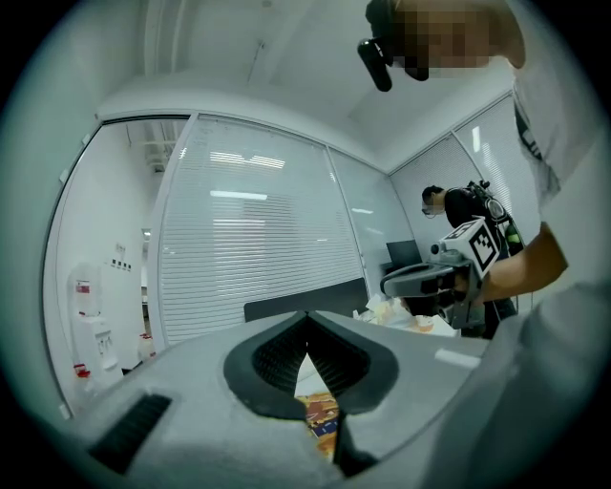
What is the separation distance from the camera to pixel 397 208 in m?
1.796

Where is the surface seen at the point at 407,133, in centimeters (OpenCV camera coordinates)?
(151.8, -163.1, 158.7)

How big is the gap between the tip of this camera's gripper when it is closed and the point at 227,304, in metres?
0.653

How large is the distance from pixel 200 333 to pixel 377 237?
1.499 metres

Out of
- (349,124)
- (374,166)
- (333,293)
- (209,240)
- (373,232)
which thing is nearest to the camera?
(209,240)

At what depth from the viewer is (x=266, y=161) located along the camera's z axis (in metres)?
0.960

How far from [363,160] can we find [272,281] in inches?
73.64

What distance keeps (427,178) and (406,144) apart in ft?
2.039

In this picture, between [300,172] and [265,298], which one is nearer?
[265,298]

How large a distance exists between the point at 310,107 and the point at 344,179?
1344 millimetres

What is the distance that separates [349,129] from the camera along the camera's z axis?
1.946 metres

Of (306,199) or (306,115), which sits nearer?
(306,199)

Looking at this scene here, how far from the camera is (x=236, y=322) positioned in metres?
0.579

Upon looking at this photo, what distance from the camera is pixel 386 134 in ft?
6.152

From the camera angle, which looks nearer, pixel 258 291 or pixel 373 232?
pixel 258 291

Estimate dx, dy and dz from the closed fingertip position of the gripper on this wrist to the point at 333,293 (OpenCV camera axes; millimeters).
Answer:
(158, 257, 713)

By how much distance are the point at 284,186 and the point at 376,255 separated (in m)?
0.977

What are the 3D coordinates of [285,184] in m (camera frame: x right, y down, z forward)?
(-0.141, -0.405, 0.976)

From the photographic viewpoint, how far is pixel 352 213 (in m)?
1.226

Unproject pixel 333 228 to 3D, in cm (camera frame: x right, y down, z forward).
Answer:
(20.8, -9.8, 106.1)

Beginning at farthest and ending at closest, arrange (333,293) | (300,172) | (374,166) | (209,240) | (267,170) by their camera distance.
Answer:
(374,166), (300,172), (267,170), (333,293), (209,240)

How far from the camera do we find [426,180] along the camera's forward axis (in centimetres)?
152.5

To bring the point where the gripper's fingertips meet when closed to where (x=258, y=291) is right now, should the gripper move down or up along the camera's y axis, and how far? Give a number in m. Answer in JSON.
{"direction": "down", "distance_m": 0.197}

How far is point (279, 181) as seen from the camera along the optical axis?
37.65 inches

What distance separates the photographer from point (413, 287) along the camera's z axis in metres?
0.163

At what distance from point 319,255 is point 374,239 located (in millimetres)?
674

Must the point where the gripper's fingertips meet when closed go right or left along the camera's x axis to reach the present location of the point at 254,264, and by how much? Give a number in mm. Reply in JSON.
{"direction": "left", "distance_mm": 273}
